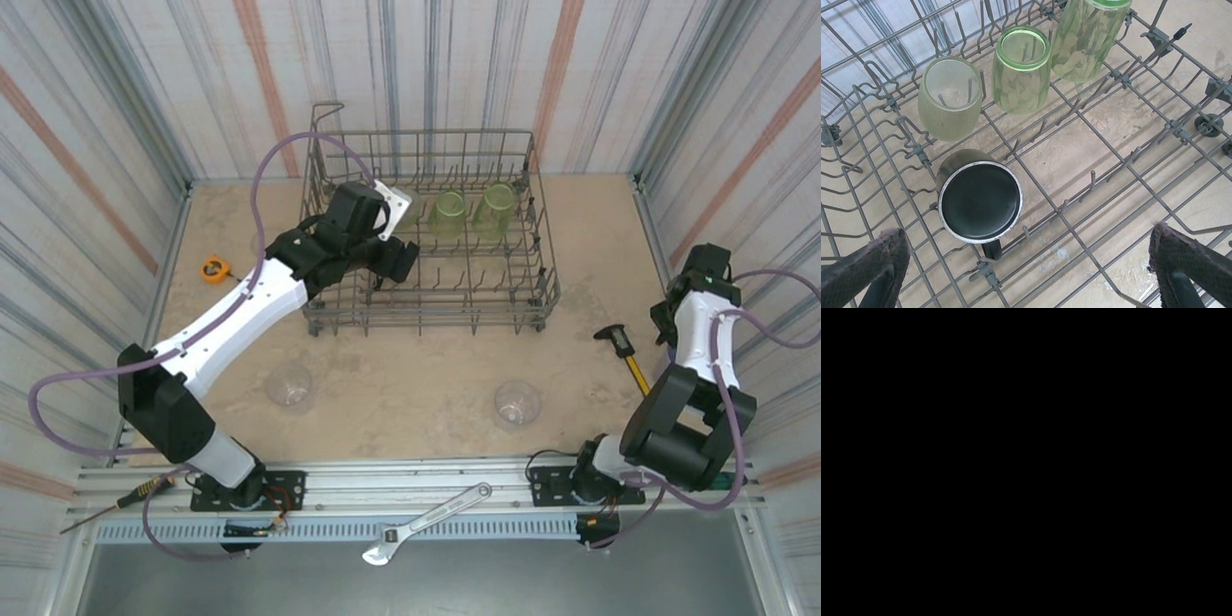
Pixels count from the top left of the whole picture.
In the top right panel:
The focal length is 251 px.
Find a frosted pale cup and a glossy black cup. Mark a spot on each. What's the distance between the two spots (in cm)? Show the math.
Frosted pale cup: pixel (949, 97), depth ≈ 24.4 cm
Glossy black cup: pixel (979, 200), depth ≈ 23.6 cm
Offset across the image ≈ 10.3 cm
Depth offset = 24.4 - 23.6 = 0.8 cm
Straight-line distance = √(offset across the image² + depth offset²) = √(10.3² + 0.8²) = 10.3 cm
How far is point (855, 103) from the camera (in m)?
0.433
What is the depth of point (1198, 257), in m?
0.069
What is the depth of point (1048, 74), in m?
0.312
